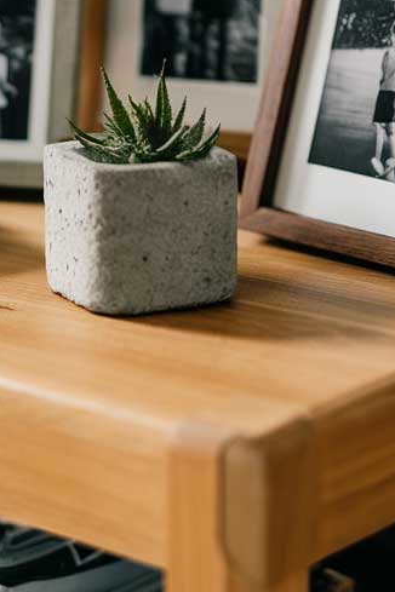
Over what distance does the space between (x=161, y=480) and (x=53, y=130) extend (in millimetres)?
413

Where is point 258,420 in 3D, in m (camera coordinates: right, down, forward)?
(0.03, 0.05, 0.66)

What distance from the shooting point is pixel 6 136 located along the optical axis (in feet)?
3.39

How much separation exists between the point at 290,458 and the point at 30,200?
0.42m

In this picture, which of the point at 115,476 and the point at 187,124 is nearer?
the point at 115,476

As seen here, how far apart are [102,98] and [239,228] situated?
20 centimetres

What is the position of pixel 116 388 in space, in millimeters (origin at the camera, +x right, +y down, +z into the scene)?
(-36, 40, 706)

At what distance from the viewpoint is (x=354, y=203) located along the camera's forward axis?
0.89 m

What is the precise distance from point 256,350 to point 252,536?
131mm

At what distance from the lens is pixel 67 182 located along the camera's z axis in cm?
80

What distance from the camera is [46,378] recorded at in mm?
717

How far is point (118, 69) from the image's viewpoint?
3.55ft

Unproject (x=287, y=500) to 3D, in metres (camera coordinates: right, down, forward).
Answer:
(0.04, 0.08, 0.65)

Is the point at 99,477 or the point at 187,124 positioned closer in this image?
the point at 99,477

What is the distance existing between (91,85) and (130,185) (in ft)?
1.04

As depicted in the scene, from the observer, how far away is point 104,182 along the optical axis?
2.57 ft

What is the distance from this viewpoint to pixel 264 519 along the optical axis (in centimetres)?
64

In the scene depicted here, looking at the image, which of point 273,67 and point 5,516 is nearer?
point 5,516

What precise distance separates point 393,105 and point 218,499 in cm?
32

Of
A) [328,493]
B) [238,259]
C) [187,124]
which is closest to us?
[328,493]

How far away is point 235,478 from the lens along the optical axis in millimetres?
645

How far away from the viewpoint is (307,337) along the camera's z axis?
77 cm

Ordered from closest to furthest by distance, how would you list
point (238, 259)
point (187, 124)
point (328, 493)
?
1. point (328, 493)
2. point (238, 259)
3. point (187, 124)
